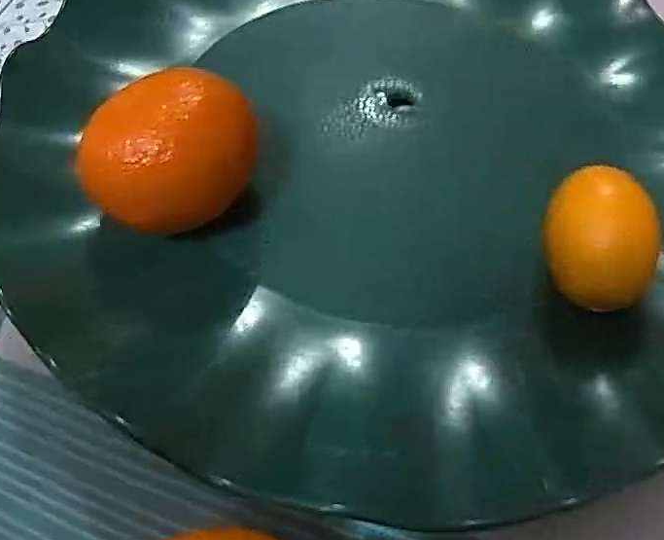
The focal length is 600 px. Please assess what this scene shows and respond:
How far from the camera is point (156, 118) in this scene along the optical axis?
0.133 metres

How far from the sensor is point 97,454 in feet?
0.430

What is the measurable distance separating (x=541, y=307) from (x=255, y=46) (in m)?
0.127

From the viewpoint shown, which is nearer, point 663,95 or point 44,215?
point 44,215

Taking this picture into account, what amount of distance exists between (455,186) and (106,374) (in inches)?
4.14

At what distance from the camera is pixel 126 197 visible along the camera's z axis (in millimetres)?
133

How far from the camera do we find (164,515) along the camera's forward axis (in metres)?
0.124

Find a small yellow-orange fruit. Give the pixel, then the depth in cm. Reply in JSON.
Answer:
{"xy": [599, 235], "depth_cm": 13.2}

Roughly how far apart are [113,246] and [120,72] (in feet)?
0.240

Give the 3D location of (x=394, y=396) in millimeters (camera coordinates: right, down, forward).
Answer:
(14, 28, 130)

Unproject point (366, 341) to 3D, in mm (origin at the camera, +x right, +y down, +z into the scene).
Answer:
(8, 17, 141)

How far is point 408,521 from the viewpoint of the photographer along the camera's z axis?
10.1cm

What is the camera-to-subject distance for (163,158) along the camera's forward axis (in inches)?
5.13

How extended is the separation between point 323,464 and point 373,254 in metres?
0.060

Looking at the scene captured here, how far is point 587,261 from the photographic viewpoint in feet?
0.439

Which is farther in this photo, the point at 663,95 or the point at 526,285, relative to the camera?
the point at 663,95

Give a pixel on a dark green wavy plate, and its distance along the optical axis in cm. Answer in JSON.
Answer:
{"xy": [415, 417], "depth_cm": 12.5}

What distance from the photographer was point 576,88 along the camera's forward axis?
0.618 feet

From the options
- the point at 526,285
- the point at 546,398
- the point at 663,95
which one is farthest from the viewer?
the point at 663,95

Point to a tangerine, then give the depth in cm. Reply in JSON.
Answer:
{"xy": [167, 149], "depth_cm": 13.1}
